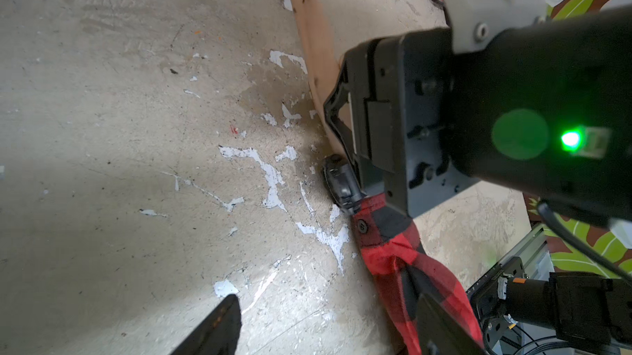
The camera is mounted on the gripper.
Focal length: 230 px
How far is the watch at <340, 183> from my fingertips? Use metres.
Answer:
Distance is 0.131 m.
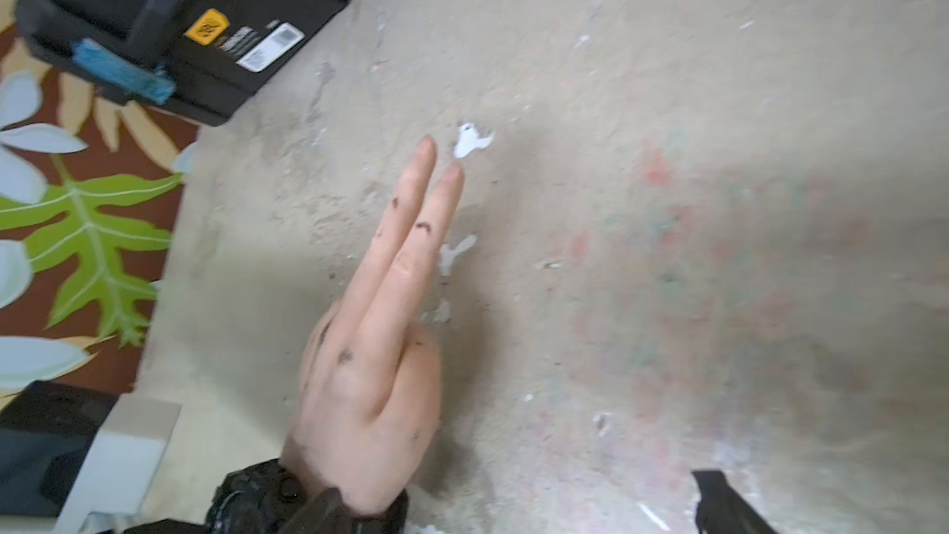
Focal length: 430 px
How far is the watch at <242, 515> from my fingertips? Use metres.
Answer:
Distance is 0.148 m.
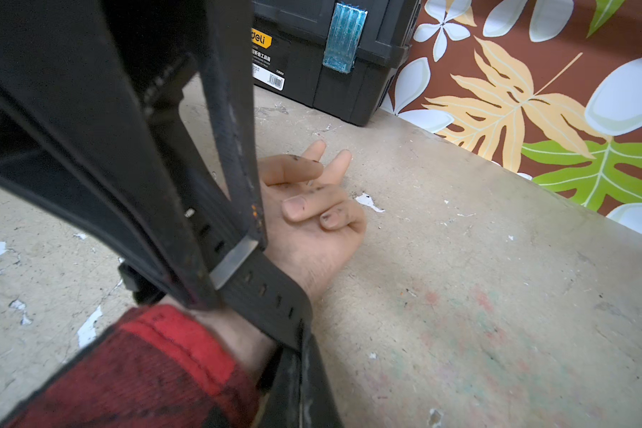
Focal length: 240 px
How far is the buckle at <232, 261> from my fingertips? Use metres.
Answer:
Distance is 0.045 m.
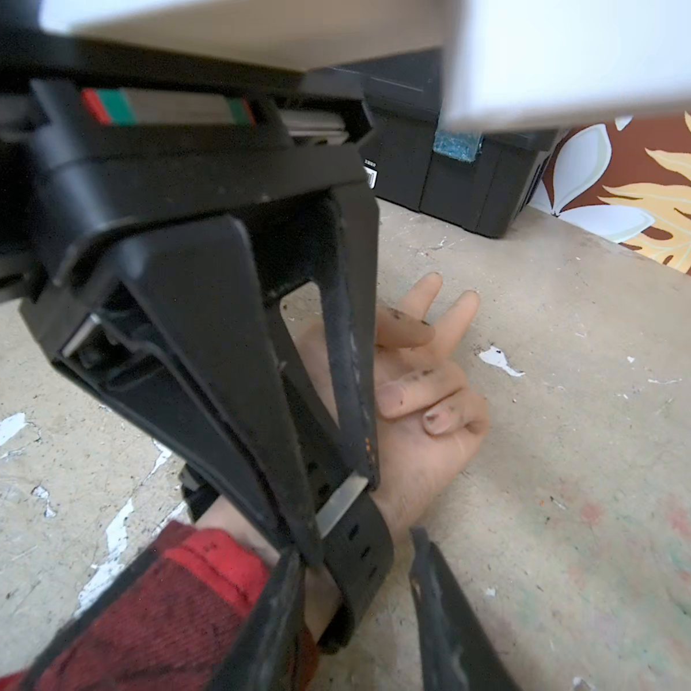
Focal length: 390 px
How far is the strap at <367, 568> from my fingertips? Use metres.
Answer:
Distance is 0.014 m.
